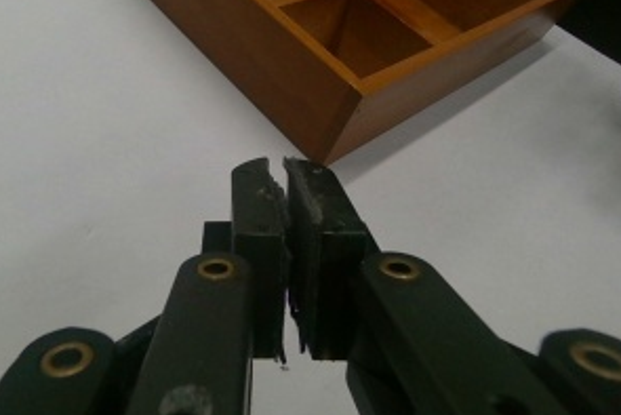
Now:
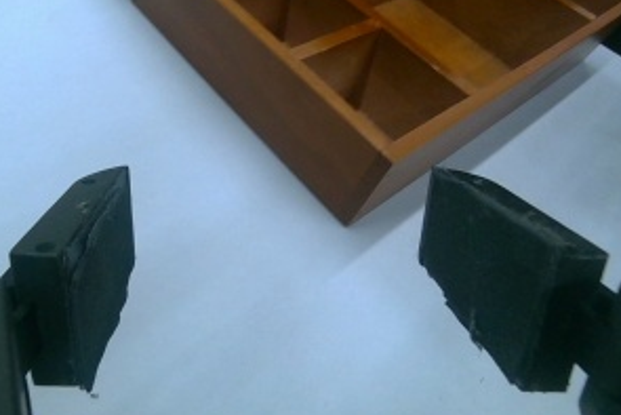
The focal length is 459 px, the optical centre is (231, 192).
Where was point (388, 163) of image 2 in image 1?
[358, 95]
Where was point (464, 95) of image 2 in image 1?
[428, 45]
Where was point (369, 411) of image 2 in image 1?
hidden
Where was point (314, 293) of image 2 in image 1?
hidden
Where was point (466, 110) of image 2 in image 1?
[430, 58]
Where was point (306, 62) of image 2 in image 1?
[283, 9]
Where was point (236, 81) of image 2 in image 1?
[217, 33]
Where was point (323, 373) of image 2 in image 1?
hidden
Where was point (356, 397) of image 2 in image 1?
hidden
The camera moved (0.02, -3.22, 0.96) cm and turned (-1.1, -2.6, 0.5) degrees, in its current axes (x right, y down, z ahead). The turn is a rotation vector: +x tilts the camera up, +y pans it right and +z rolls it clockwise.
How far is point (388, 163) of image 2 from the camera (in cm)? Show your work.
Match in image 1: (358, 95)
Lens distortion: small
Without the rotation = (358, 95) rotated by (1.1, 2.6, -0.5) degrees = (380, 83)
Shift in y = 83 - 163 = -80 px
Pixels from centre = 83 - 192 = -109 px
Depth = (focal length * move down - pixels from centre * move ahead) / shift = (459 * (-3.22) - (-109) * 0.96) / (-80) = (-1477.98 - (-104.64)) / (-80) = -1373.34 / (-80) = 17.2 cm
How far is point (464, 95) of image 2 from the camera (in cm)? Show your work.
Match in image 1: (428, 45)
Lens distortion: small
Without the rotation = (428, 45) rotated by (1.1, 2.6, -0.5) degrees = (453, 30)
Shift in y = 30 - 95 = -65 px
Pixels from centre = 30 - 192 = -162 px
Depth = (focal length * move down - pixels from centre * move ahead) / shift = (459 * (-3.22) - (-162) * 0.96) / (-65) = (-1477.98 - (-155.52)) / (-65) = -1322.46 / (-65) = 20.3 cm
